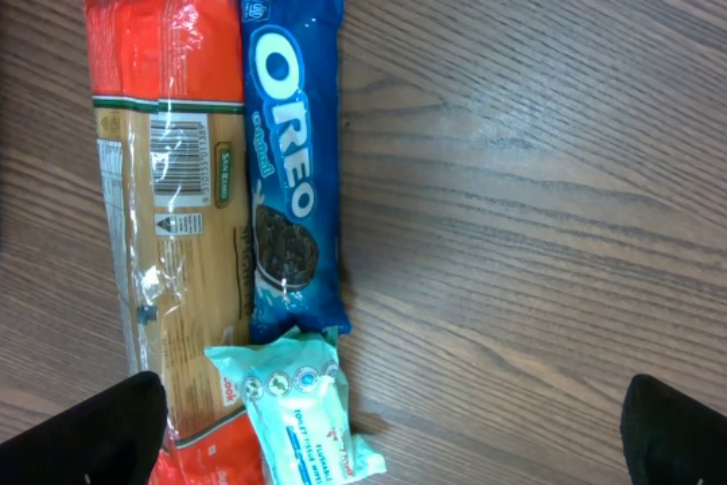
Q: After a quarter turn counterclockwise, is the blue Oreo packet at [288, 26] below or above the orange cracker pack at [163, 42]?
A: Above
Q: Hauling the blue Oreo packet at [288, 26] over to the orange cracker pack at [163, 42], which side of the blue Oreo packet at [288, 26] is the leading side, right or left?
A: Left
